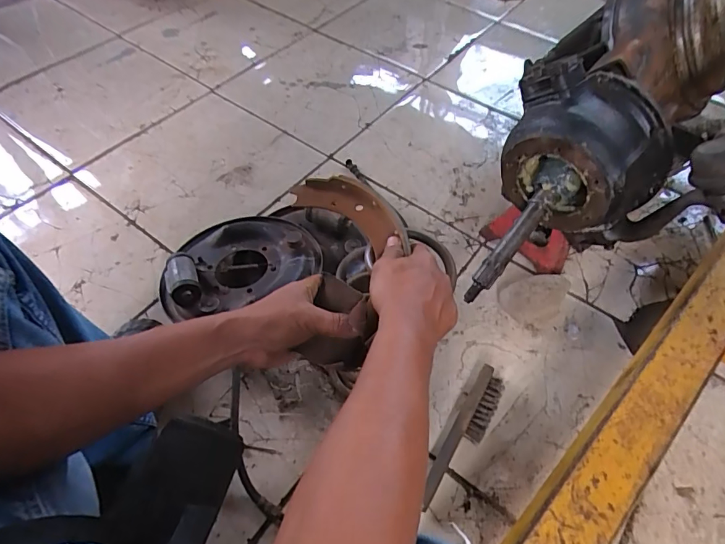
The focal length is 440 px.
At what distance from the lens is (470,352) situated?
0.763 m

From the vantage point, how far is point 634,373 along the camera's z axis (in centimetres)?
58.5

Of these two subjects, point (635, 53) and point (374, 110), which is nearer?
point (635, 53)

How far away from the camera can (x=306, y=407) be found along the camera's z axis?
70.0 cm

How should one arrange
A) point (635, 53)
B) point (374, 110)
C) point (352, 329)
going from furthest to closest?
point (374, 110)
point (635, 53)
point (352, 329)

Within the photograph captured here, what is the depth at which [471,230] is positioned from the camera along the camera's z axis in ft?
2.991

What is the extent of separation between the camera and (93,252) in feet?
2.714

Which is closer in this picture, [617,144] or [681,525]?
[617,144]

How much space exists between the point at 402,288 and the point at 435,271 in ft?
0.147

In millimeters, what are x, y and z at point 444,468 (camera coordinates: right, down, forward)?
(124, 296, 659)

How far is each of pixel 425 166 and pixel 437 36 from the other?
1.978 ft

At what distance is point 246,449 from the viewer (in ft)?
2.170

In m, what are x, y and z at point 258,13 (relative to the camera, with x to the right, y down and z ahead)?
(-0.263, -0.651, 1.103)

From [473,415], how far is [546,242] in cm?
39.1

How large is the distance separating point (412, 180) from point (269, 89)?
45.8 cm

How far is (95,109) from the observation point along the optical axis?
1.037 meters

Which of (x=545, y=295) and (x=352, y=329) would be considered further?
(x=545, y=295)

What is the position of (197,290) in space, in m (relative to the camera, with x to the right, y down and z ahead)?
(-0.260, 0.030, 0.689)

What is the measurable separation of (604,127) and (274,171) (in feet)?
2.156

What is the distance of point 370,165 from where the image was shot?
990 mm

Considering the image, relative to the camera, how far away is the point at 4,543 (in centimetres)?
31.1

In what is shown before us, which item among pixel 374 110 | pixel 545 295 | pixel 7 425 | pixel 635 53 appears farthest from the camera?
pixel 374 110

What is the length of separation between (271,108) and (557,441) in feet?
3.004
